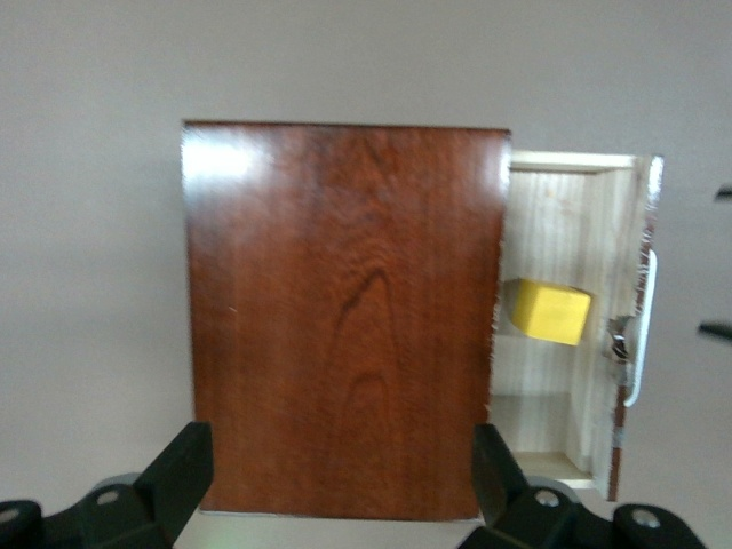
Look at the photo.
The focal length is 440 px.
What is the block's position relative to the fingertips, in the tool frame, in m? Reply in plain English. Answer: Estimate: 0.177 m to the right, 0.011 m up and 0.247 m forward.
